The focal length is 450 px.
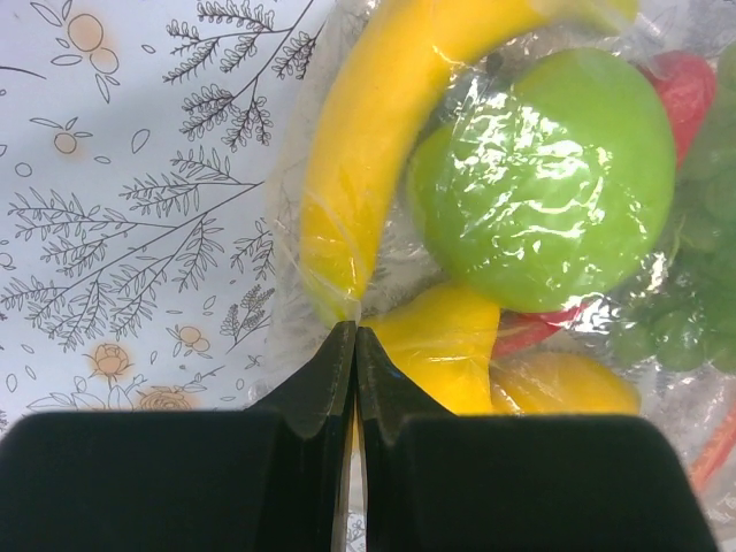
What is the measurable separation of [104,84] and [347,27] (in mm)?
93

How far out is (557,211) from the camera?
13.6cm

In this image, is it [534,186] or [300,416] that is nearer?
[300,416]

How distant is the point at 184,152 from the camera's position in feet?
0.589

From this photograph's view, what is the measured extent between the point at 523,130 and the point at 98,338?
0.210 meters

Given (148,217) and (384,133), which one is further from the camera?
(148,217)

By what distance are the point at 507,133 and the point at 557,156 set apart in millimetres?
16

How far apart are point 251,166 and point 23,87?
0.286 feet

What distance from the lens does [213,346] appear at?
22.3 cm

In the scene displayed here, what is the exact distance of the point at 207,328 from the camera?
8.61 inches

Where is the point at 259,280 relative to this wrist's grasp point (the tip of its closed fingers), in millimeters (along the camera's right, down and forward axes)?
(-44, -18, 58)

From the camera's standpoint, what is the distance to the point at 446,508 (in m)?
0.029

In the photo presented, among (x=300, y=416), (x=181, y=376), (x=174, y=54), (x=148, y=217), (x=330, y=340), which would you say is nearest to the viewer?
(x=300, y=416)

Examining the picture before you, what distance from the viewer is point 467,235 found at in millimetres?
144

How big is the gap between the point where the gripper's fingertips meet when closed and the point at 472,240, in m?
0.049

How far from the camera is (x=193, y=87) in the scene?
169 mm

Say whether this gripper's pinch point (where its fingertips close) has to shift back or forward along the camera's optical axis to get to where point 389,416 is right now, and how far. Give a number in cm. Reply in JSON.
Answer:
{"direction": "back", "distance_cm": 7.5}

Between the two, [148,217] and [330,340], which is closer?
[330,340]

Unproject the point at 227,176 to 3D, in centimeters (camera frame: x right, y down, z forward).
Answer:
(-5.4, -4.3, 18.5)

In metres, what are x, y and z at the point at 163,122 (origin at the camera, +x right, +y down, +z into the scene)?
(-0.076, -0.061, 0.174)

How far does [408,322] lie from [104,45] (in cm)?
15.1

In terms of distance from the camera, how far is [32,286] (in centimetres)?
20.5

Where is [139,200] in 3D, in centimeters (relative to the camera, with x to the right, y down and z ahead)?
(-9.2, -3.3, 18.8)

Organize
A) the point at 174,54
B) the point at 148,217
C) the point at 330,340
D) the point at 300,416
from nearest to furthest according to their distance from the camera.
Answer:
the point at 300,416 < the point at 330,340 < the point at 174,54 < the point at 148,217

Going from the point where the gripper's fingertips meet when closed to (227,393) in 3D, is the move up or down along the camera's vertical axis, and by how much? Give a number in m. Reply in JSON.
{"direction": "down", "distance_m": 0.042}

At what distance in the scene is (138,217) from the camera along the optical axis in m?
0.191

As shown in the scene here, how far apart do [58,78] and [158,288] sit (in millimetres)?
91
